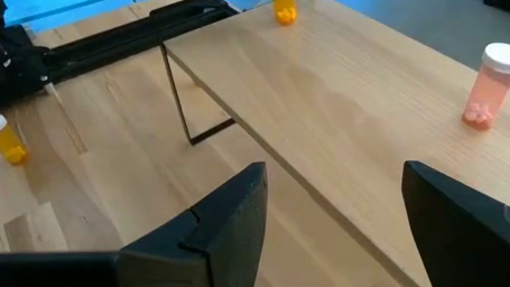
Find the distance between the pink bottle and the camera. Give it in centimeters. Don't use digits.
twenty-five centimetres
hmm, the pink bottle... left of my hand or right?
right
